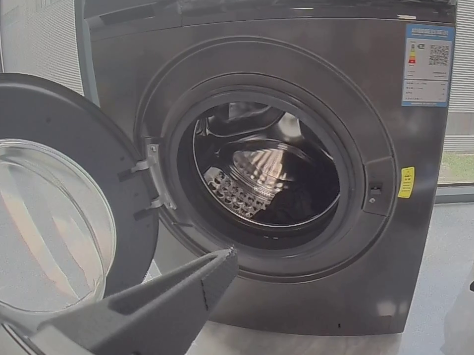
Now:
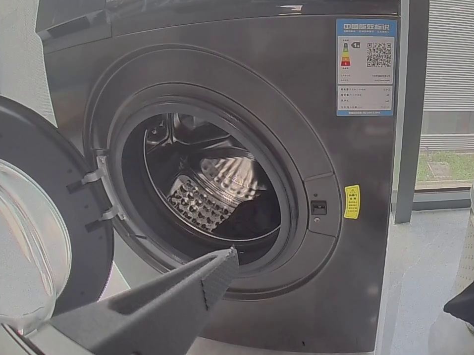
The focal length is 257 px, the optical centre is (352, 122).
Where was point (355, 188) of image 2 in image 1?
[410, 170]
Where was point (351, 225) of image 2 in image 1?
[402, 204]
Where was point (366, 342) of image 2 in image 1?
[398, 322]
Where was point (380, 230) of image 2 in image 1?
[426, 210]
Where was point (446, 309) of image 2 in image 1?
[472, 288]
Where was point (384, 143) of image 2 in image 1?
[437, 130]
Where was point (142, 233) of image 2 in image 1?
[190, 221]
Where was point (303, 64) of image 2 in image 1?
[376, 60]
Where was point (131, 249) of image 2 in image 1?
[174, 237]
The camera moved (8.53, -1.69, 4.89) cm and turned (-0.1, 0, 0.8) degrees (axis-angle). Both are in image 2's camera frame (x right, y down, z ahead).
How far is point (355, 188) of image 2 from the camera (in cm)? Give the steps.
Match in image 1: (410, 170)
Lens distortion: small
Corrected for the turn = (410, 170) rotated by (0.1, 0, -0.8) degrees = (411, 169)
Disparity in x = 411 − 355 = 56 px
Pixels from centre = 411 − 352 = 59 px
Depth = (focal length × move right − pixels from centre × move ahead) / disparity = (257 × 8.53 − 59 × 4.89) / 56 = (2192.21 − 288.51) / 56 = 1903.7 / 56 = 34.0 cm
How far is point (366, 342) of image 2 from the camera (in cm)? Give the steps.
Match in image 1: (398, 322)
Lens distortion: too large to triangulate
Depth ≈ 47.3 cm
